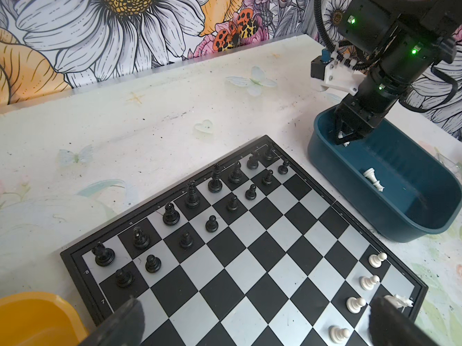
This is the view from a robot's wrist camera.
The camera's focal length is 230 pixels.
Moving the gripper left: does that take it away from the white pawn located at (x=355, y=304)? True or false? True.
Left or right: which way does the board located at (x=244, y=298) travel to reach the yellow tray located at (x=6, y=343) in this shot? Left.
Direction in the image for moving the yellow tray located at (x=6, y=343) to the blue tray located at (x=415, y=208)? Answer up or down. Up.
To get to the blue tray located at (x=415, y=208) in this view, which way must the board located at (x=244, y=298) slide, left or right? Right.
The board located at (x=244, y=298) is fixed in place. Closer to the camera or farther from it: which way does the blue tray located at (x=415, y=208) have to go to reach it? Closer.
